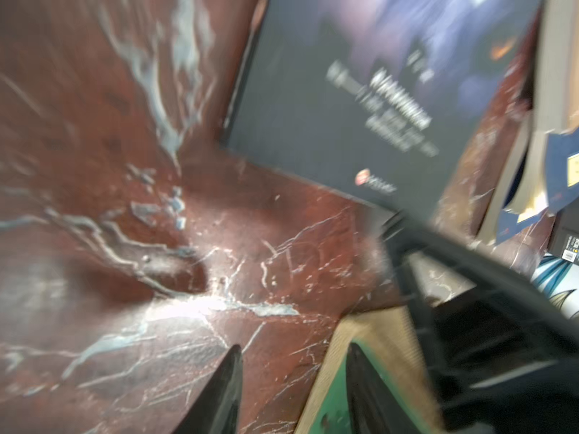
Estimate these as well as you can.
Pixel (573, 350) vs pixel (465, 175): is the first one farther from the camera? Format: JSON
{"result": false}
Pixel (385, 86) vs pixel (274, 53): is the first one farther from the camera? Format: JSON
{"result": true}
Pixel (295, 181) vs pixel (97, 67): is the first one farther from the camera? Format: JSON
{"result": true}
Estimate the camera's range to pixel (273, 384). Measure in cm. A rough figure will do. Format: JSON
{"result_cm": 16}
